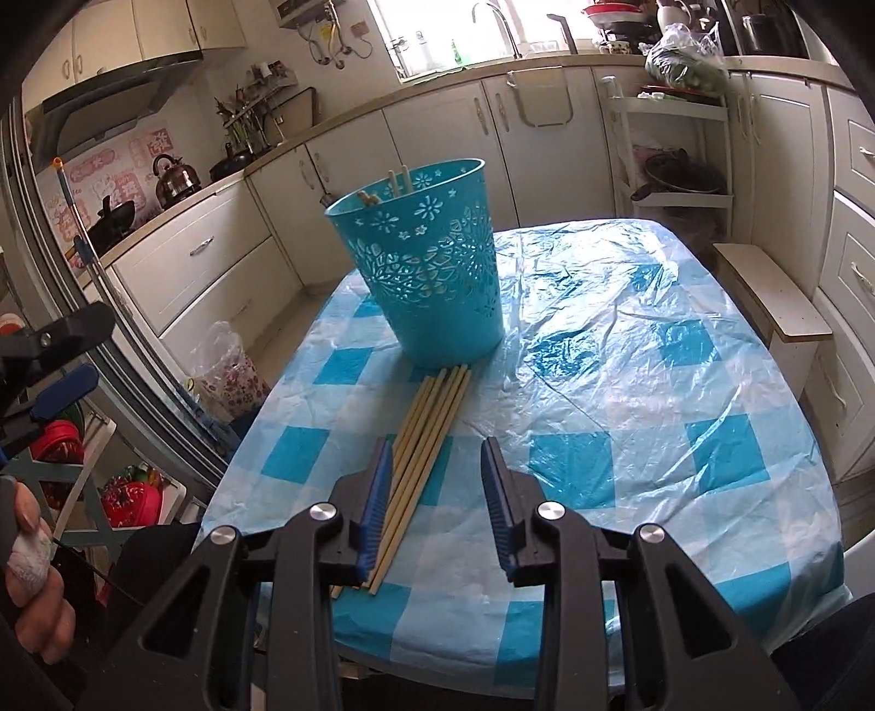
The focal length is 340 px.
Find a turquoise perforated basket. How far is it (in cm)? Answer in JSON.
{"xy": [427, 273], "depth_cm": 23.0}
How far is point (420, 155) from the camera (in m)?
1.05
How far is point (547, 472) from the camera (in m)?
0.20
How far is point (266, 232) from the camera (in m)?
1.38
